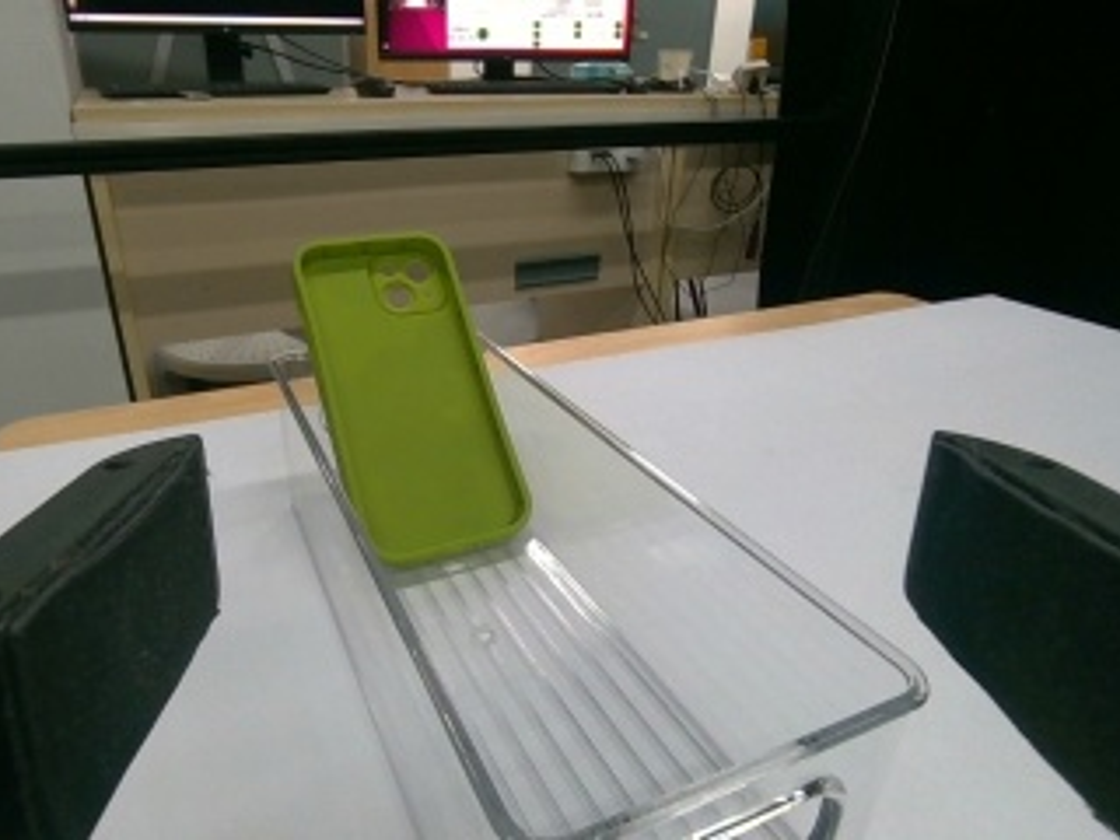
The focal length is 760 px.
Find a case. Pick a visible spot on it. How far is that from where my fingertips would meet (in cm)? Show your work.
Where the fingertips would meet: pixel (542, 469), depth: about 11.4 cm
Case: pixel (414, 404), depth: about 33.8 cm
Ahead = object depth - fingertip depth = 33.8 - 11.4 = 22.4 cm
Right of the fingertips: about -3.8 cm
Down from the fingertips: about -1.4 cm
Straight-line distance = sqrt(ahead^2 + right^2 + down^2) = sqrt(22.4^2 + (-3.8)^2 + (-1.4)^2) = 22.8 cm
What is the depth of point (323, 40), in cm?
198.6
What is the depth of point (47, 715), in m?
0.061
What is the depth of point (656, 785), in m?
0.220
